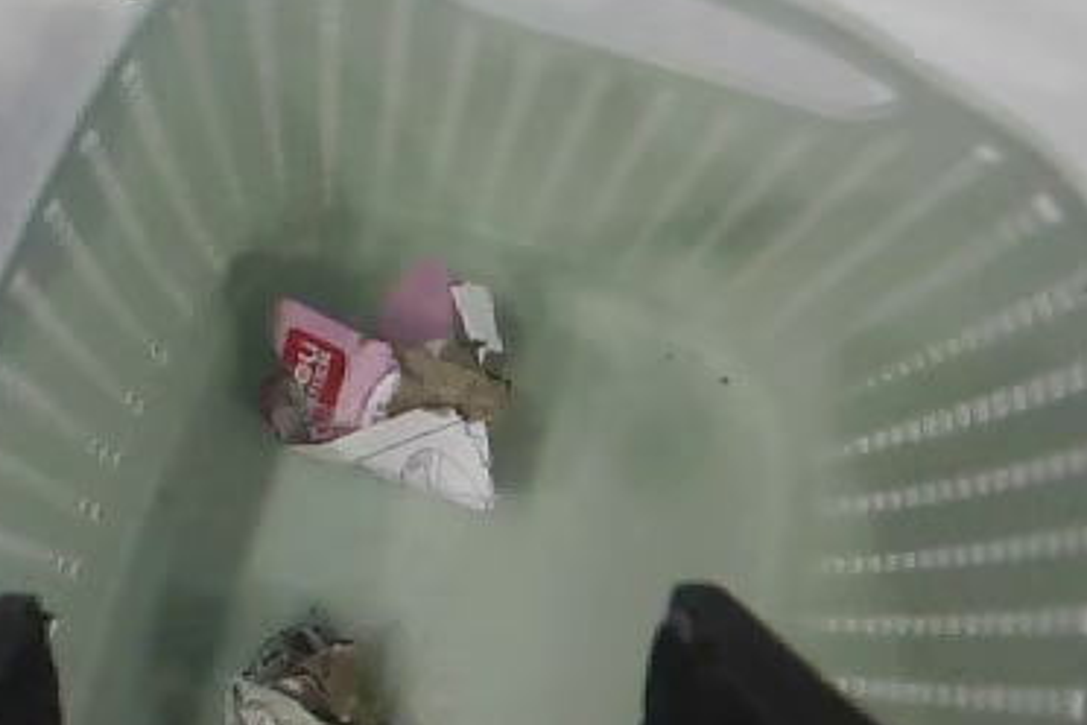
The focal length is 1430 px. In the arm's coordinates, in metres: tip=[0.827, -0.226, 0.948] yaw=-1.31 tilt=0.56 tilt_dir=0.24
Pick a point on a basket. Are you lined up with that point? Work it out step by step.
Basket: at (825, 343)
Spot straight below the gripper: (317, 575)
Offset right in the picture ≈ 0.093 m
Offset up in the picture ≈ 0.042 m
Picture right, in the arm's axes = (cos(yaw), sin(yaw)) = (cos(-1.31), sin(-1.31)) = (0.258, -0.966)
Picture up, in the arm's axes = (-sin(yaw), cos(yaw)) = (0.966, 0.258)
Move = offset right · picture right + offset up · picture up = 0.093 · (0.258, -0.966) + 0.042 · (0.966, 0.258) = (0.065, -0.079) m
Goal = tip + move = (0.827, -0.226) + (0.065, -0.079) = (0.892, -0.305) m
Length of the move = √(0.065² + (-0.079)²) = 0.102 m
Lined up (within 0.02 m)? 0.102 ≥ 0.02, so no
